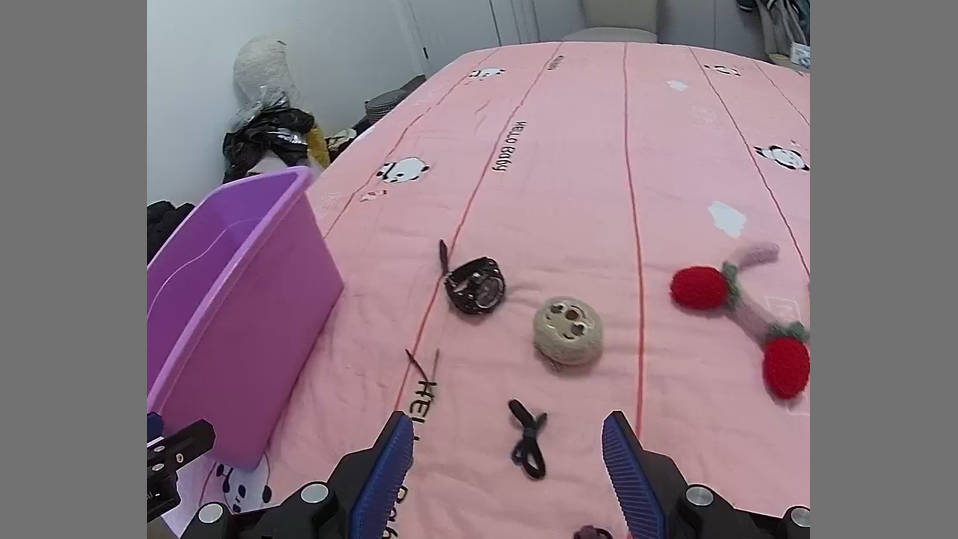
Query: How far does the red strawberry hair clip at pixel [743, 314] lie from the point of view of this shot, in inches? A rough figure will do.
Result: ~13 inches
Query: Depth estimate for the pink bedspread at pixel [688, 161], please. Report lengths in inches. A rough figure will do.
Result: ~22 inches
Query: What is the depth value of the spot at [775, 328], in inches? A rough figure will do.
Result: ~11 inches
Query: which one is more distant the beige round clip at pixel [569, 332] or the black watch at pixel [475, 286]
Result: the black watch
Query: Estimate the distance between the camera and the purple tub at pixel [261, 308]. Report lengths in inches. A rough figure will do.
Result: ~14 inches
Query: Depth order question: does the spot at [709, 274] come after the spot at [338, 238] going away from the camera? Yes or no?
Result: no
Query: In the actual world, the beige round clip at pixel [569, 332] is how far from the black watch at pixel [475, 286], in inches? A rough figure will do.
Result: ~5 inches
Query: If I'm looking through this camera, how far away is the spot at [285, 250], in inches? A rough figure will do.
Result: ~15 inches
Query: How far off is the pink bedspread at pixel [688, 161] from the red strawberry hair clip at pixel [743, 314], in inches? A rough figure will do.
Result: ~14 inches
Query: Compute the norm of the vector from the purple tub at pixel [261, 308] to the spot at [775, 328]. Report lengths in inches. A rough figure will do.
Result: ~21 inches
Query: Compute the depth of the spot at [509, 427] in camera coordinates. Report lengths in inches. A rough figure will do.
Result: ~13 inches
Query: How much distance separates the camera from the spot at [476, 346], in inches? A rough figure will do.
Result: ~16 inches
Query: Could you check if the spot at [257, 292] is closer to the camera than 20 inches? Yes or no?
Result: yes
